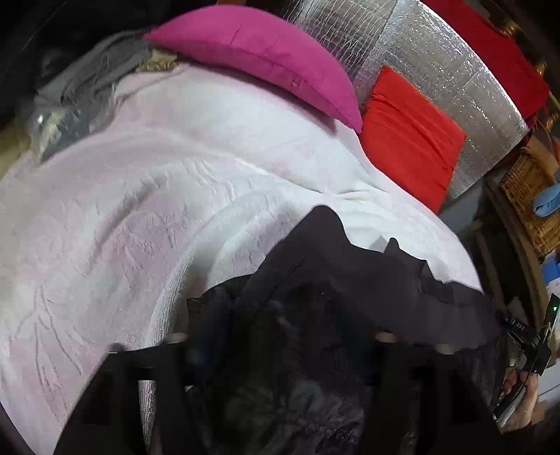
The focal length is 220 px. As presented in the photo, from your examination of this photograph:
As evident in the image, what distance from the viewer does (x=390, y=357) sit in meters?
0.059

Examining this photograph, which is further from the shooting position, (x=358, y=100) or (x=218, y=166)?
(x=358, y=100)

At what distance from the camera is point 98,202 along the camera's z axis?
0.543 feet

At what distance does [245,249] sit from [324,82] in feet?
0.822

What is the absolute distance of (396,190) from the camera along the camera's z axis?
0.439 metres

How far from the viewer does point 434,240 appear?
1.373ft

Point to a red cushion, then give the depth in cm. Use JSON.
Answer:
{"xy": [409, 137], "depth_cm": 48.6}

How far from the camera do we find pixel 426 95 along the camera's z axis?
1.535 ft

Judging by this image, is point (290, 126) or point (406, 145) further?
point (406, 145)

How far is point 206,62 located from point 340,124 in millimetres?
267

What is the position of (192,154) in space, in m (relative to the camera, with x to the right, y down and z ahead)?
(-0.120, -0.118, 0.262)

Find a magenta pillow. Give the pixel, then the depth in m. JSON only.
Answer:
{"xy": [265, 59], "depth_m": 0.219}

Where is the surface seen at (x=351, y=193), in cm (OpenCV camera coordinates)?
(12.5, -8.2, 35.0)

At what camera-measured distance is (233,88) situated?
10.59 inches

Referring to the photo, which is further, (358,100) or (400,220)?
(358,100)

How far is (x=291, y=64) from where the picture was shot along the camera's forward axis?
22.0 centimetres

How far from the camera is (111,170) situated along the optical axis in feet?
0.638

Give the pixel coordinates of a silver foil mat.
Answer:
[437, 73]

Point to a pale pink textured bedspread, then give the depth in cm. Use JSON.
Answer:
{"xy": [139, 217], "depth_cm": 17.7}

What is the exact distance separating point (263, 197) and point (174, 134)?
7.22 inches

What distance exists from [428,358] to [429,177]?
65.3 cm
